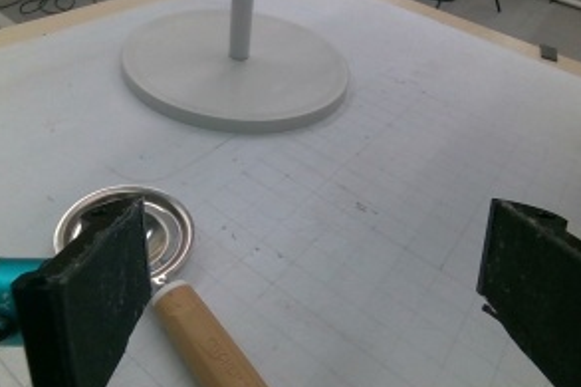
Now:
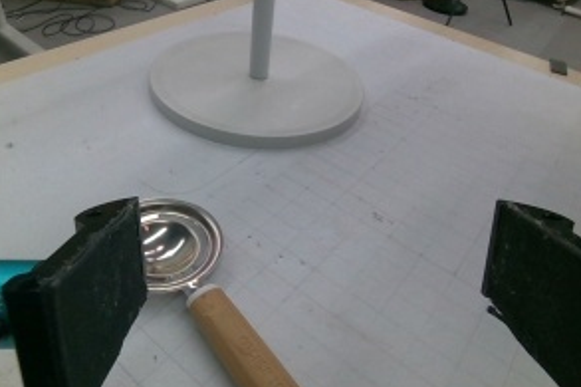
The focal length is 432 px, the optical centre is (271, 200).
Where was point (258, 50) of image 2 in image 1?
[238, 28]
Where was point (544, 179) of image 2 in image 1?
[533, 168]
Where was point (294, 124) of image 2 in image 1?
[275, 107]
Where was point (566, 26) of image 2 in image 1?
[553, 14]
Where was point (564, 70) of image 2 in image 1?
[554, 56]
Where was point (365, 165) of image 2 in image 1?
[349, 152]
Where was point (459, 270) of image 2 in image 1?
[445, 264]
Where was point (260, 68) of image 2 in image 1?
[240, 48]
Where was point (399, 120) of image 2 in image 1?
[385, 104]
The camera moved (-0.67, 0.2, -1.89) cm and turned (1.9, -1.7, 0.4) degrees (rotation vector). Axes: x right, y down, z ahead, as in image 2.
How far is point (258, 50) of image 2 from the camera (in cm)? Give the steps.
Match in image 1: (238, 28)
Lens distortion: small
With the camera's turn undone = (238, 28) rotated by (-1.9, 1.7, -0.4) degrees = (250, 45)
Disparity in x = 250 - 258 = -8 px, too small to triangulate
Estimated depth ≈ 39.9 cm
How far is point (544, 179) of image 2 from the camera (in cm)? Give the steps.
Match in image 1: (533, 168)
Lens distortion: small
With the camera's turn undone = (533, 168) rotated by (-1.9, 1.7, -0.4) degrees = (550, 180)
Disparity in x = 550 - 544 = 6 px, too small to triangulate
Estimated depth ≈ 36.5 cm
